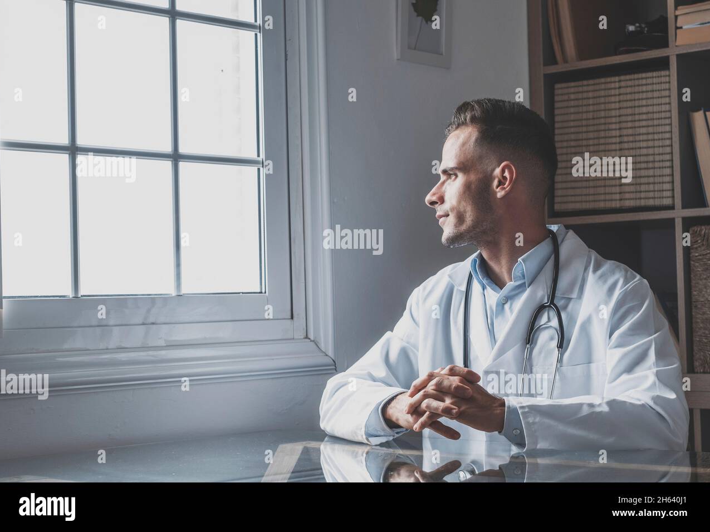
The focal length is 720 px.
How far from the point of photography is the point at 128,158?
1637 millimetres

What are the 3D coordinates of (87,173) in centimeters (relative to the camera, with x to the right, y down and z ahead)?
(-58, -20, 158)

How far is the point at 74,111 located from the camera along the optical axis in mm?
1565

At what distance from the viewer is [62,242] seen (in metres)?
1.56

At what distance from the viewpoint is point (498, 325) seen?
1.63 meters

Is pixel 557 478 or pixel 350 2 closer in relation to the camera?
pixel 557 478

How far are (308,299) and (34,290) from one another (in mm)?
632

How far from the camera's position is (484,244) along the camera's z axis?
1.69 meters

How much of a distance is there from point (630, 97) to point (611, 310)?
85 centimetres

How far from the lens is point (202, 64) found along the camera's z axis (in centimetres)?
175

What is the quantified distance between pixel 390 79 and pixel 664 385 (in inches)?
41.3

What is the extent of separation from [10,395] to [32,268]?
10.7 inches

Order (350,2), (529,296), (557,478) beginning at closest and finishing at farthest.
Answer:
1. (557,478)
2. (529,296)
3. (350,2)

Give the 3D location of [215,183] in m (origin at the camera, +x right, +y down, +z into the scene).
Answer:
(-0.34, -0.20, 1.76)

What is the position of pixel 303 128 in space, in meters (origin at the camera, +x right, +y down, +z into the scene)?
(-0.13, -0.35, 1.83)

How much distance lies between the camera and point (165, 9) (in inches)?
66.7

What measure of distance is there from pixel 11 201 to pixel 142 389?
47 centimetres

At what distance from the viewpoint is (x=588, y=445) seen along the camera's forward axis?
127 cm

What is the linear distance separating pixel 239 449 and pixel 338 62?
99 cm

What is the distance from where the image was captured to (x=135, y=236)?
5.39ft

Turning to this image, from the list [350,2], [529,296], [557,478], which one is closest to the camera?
[557,478]
